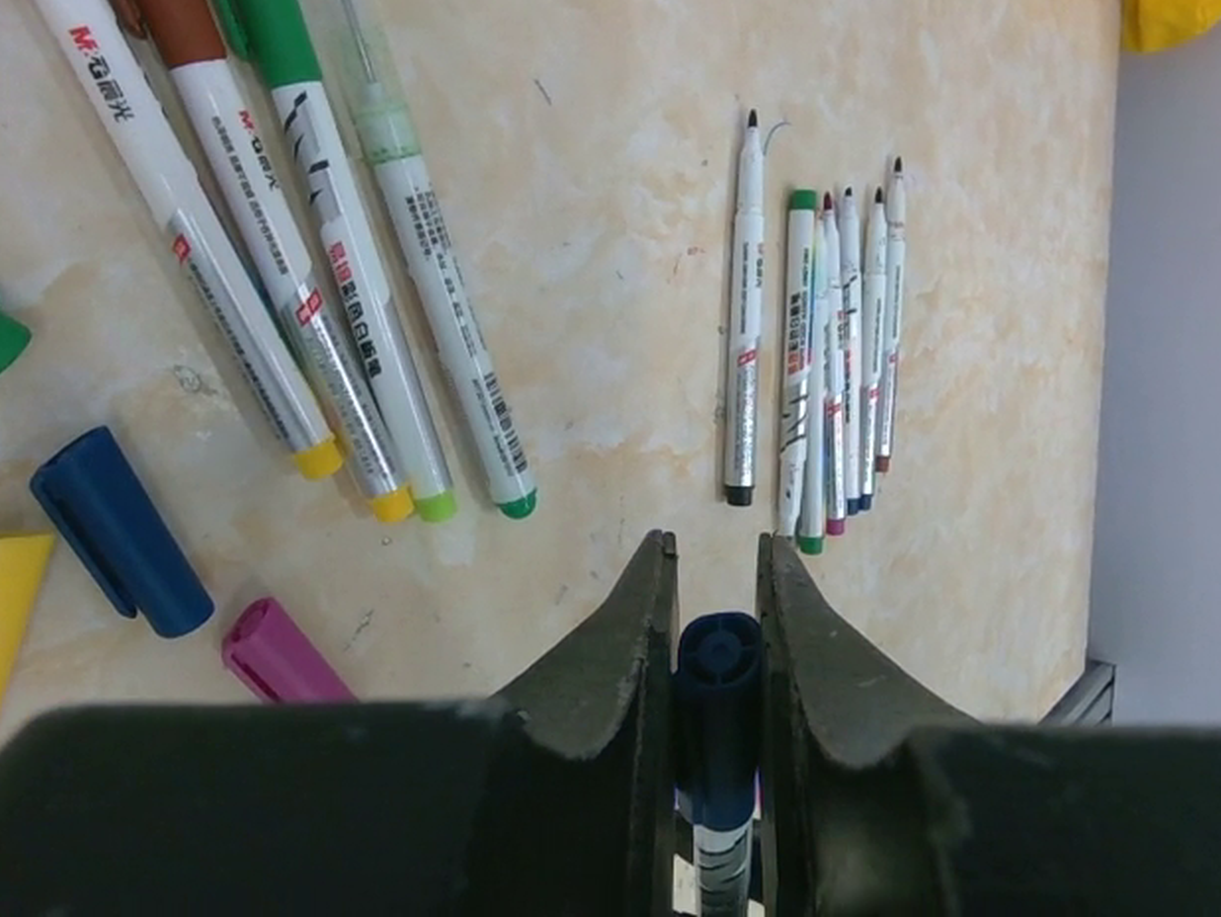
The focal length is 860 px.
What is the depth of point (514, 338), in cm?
22.8
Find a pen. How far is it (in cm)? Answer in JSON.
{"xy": [137, 127], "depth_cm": 15.0}
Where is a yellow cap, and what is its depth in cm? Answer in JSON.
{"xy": [319, 461], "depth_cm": 18.2}
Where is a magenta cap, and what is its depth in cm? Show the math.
Position in the image: (271, 655)
Endpoints: (254, 690), (311, 644)
Size in the image = √((311 - 254)² + (690 - 644)²) = 73 px
Actual size ≈ 1.5 cm
Distance from the camera = focal length · actual size / size in the image = 860 · 1.5 / 73 = 17.7 cm
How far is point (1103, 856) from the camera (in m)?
0.030
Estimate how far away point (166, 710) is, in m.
0.034
